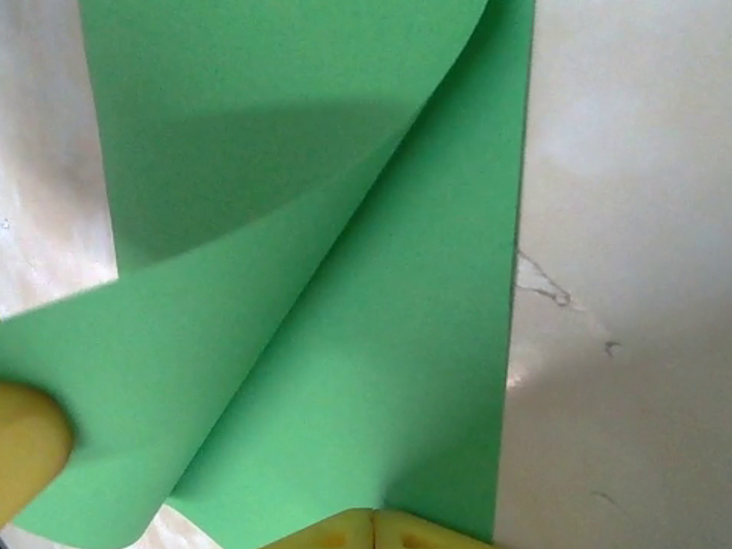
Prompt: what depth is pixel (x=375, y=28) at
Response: Approx. 7.4 centimeters

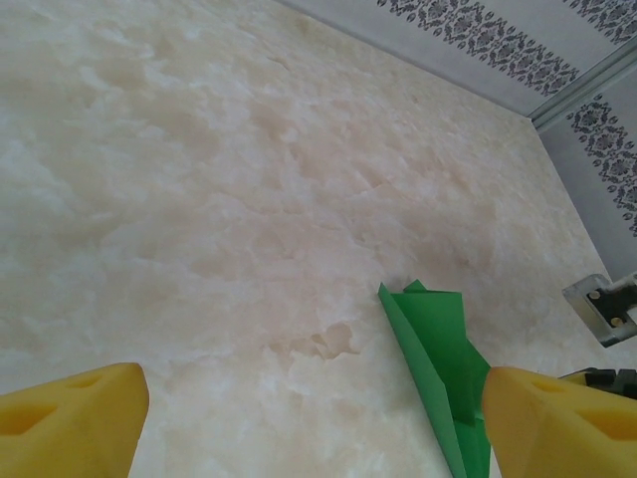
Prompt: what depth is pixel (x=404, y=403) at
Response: Approx. 31.8 centimeters

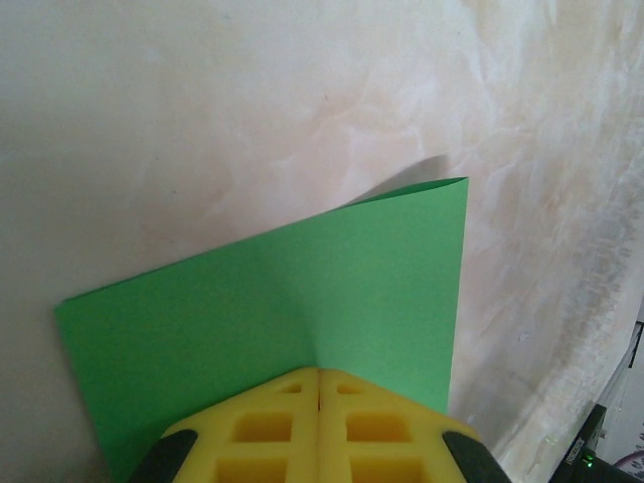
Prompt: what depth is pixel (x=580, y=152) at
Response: Approx. 19.2 centimeters

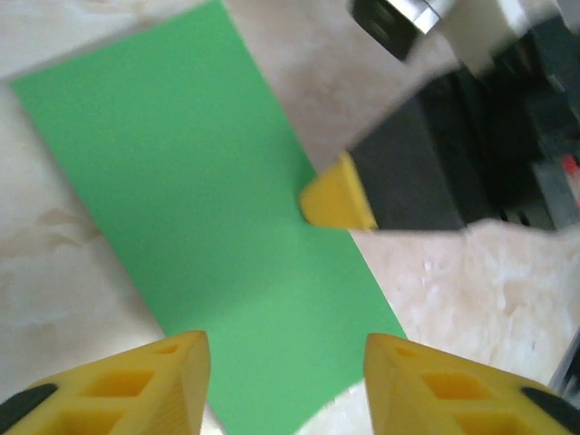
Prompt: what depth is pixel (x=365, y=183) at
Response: Approx. 14.2 centimeters

